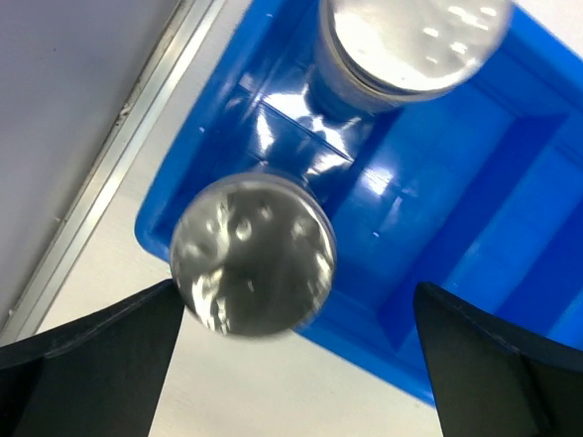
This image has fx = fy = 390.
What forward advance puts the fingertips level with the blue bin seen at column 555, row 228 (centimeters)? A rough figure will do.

12 cm

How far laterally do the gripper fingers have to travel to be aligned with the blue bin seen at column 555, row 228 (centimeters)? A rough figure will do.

Right 19 cm

